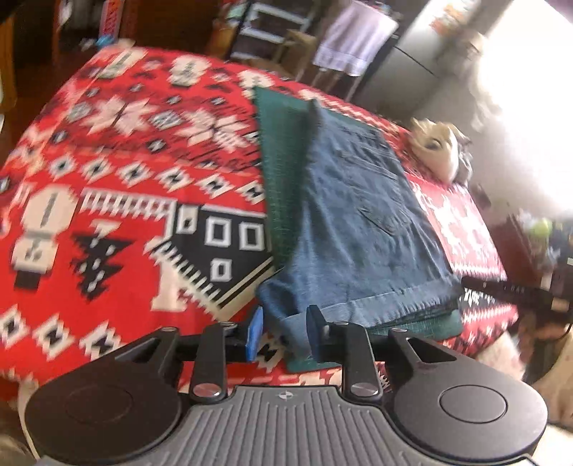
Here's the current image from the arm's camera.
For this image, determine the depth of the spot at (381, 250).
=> 11.9 inches.
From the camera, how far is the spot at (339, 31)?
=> 32.1 inches.
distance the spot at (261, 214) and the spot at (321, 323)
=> 7.2 inches.
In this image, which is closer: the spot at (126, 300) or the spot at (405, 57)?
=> The spot at (126, 300).
